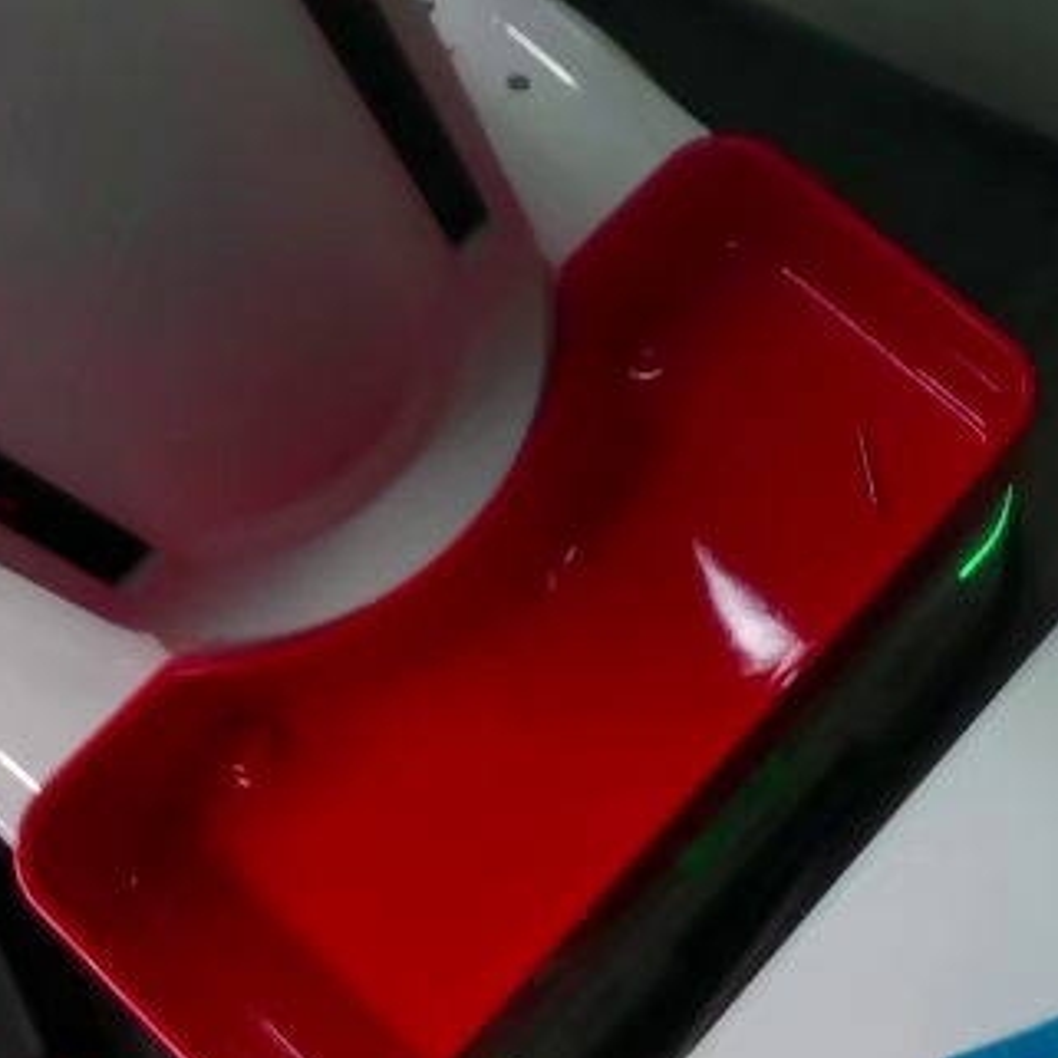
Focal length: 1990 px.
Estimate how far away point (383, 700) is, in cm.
72.9
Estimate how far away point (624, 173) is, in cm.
79.7
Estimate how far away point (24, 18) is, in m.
0.427
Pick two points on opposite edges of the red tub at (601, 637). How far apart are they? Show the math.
Physical size: about 35.8 cm
Edges: (152, 1027), (907, 262)
Size in pixels = sqrt((907 - 152)^2 + (1027 - 262)^2) = 1075 px
